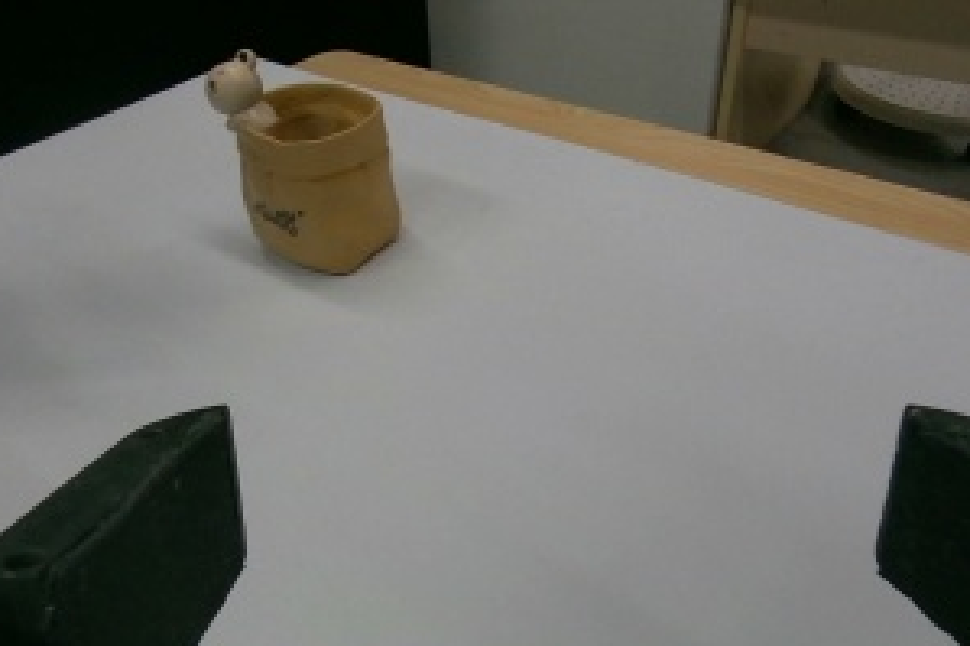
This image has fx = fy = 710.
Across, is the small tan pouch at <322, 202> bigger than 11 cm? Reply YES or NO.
NO
